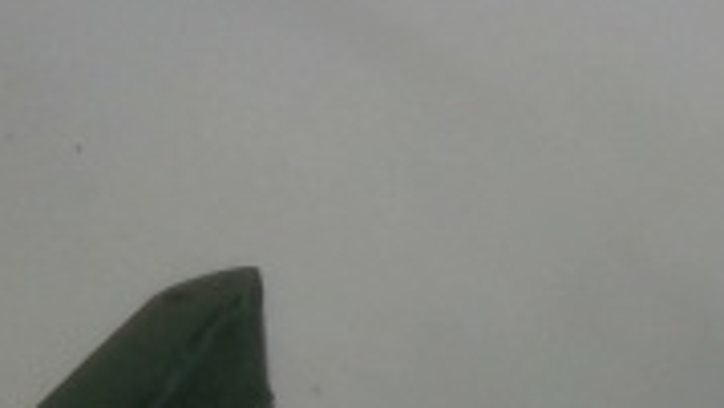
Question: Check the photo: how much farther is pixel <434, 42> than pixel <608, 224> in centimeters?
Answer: 5.0 cm

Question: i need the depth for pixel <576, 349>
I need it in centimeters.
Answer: 20.9 cm

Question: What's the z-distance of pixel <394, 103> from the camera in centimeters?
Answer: 26.6 cm

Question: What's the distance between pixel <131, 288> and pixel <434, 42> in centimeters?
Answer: 12.3 cm

